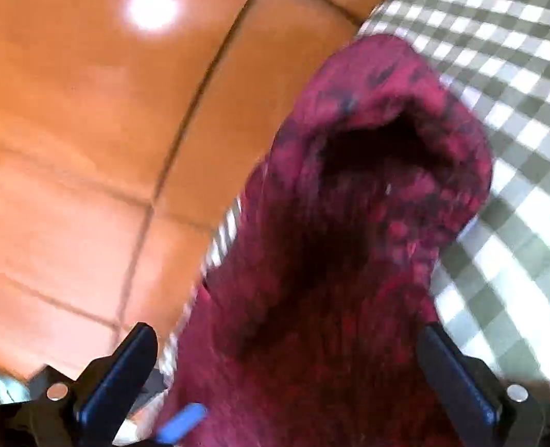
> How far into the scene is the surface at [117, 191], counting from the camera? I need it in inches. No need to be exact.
19 in
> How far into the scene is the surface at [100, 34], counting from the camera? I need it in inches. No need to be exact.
13 in
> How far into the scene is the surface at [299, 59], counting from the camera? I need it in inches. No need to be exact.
15 in
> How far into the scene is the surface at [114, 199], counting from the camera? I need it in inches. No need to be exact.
19 in
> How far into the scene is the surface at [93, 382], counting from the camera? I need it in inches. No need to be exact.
3 in
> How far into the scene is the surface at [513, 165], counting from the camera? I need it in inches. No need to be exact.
5 in
